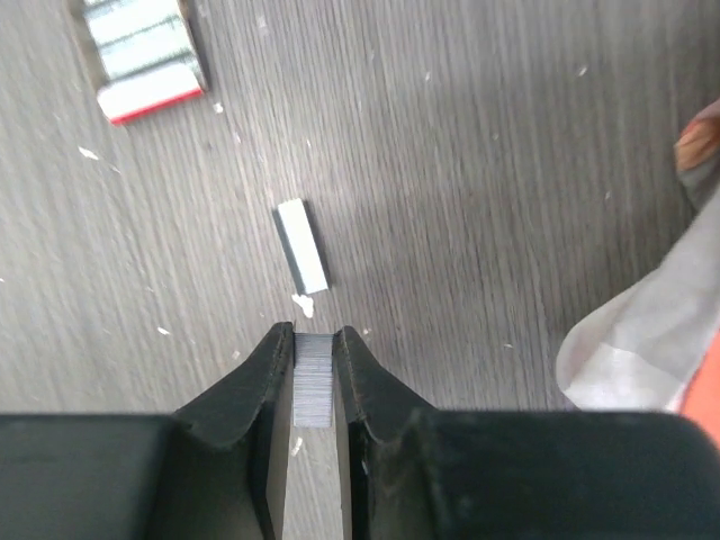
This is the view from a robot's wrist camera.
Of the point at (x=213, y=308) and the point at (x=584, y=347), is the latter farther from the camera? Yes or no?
no

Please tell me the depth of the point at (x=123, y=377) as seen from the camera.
about 208 millimeters

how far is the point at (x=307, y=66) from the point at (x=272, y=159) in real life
about 36 millimeters

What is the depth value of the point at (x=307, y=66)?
about 179 millimeters

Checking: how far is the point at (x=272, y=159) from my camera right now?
about 186 millimeters

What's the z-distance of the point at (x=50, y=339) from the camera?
about 206 millimeters

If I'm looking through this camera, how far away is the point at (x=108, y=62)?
about 179 millimeters

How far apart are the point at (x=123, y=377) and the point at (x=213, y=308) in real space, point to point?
about 55 millimeters

